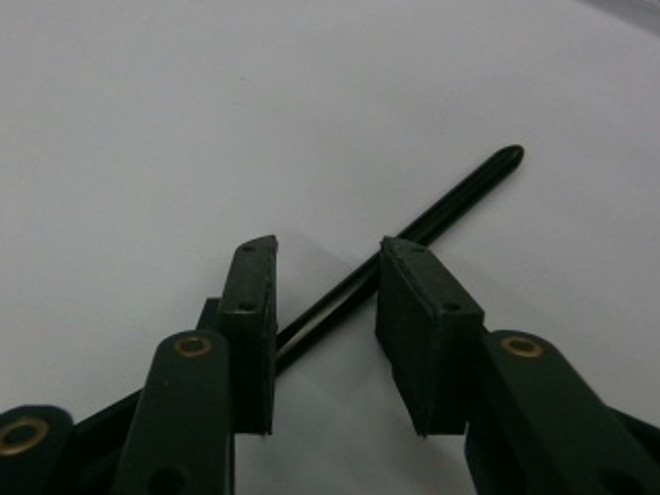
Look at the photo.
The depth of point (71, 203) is 0.12 metres.
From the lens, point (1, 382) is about 0.10 metres away.
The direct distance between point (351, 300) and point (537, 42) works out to 0.11 metres.
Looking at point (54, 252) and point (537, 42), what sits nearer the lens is point (54, 252).
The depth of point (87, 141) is 0.12 metres.
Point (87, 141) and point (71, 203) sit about 0.02 metres from each other.
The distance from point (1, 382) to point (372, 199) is 0.10 metres.
